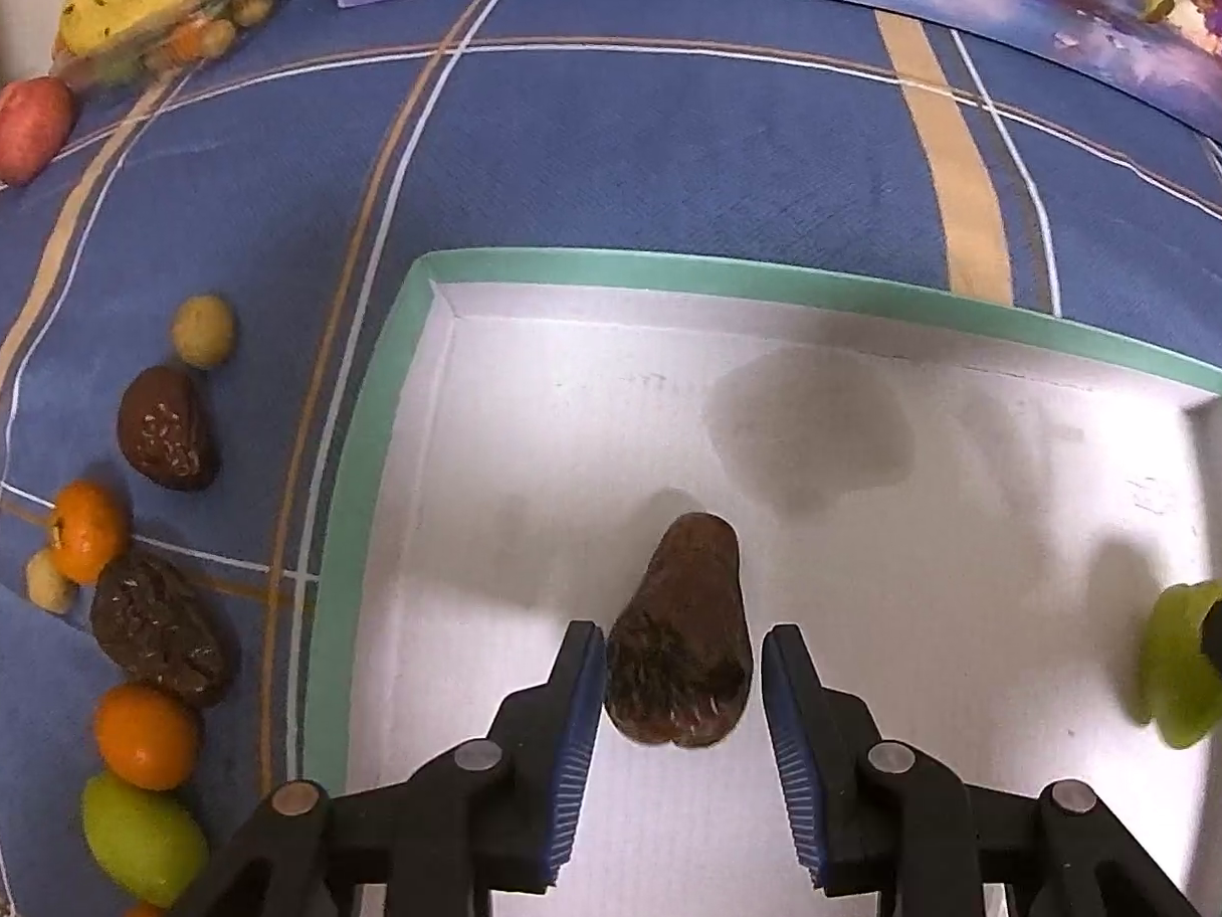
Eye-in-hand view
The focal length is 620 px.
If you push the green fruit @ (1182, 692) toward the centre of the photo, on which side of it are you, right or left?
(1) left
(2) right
(2) right
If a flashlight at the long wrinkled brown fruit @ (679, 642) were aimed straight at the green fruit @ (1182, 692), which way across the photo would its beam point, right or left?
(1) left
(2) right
(2) right
